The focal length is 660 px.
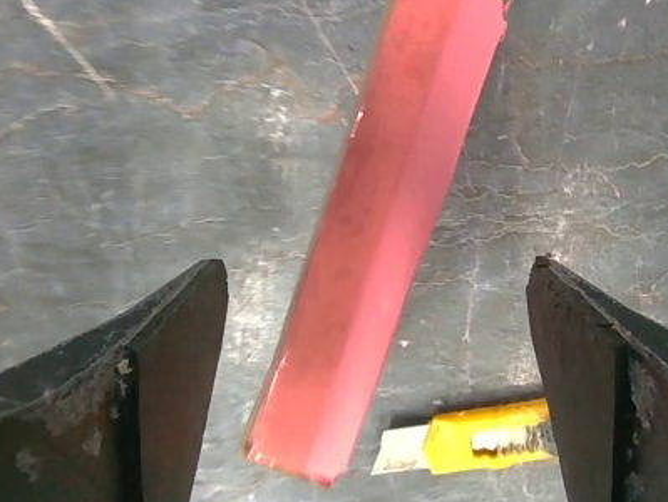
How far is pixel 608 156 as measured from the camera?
214 millimetres

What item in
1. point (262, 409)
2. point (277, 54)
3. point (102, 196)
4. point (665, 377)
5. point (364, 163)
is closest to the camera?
point (665, 377)

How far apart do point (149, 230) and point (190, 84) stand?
0.185ft

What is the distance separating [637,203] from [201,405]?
161 millimetres

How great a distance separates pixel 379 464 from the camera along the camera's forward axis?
25.2cm

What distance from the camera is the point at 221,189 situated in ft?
0.787

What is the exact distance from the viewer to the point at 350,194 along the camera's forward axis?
5.84 inches

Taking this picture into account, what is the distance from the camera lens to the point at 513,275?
0.755 ft

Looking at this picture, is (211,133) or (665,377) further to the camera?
(211,133)

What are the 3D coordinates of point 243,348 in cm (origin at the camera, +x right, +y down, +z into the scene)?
(-3.4, 3.7, 25.5)

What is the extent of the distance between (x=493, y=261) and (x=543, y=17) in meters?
0.085

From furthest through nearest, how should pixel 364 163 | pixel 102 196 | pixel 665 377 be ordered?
1. pixel 102 196
2. pixel 364 163
3. pixel 665 377

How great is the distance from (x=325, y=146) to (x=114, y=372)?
5.91 inches

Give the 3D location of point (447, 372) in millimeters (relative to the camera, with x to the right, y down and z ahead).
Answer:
(42, 45, 244)

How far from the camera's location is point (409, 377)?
24.7 cm

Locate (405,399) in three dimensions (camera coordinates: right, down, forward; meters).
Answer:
(0.027, 0.055, 0.249)

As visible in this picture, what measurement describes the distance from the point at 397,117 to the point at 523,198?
0.096 m

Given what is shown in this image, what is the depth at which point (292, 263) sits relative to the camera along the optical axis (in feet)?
0.796

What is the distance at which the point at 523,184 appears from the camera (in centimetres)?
22.1

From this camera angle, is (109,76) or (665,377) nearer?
(665,377)

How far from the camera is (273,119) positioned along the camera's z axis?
230 mm

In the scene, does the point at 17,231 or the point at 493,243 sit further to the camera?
the point at 17,231

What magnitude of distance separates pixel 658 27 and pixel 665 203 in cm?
5.9
